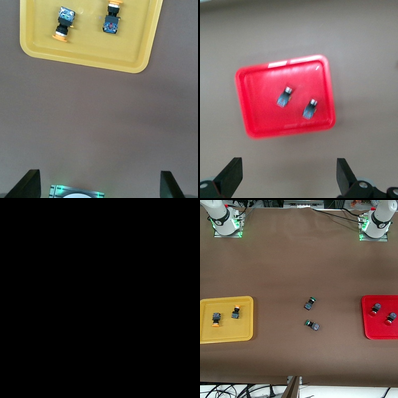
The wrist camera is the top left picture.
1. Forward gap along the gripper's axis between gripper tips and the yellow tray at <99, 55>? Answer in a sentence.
Counting only the direction the gripper points, the yellow tray at <99, 55> is ahead of the jaw tips by 419 mm.
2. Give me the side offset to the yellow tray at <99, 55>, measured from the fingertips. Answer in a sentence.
The lateral shift required before the jaws line up with the yellow tray at <99, 55> is 30 mm left.
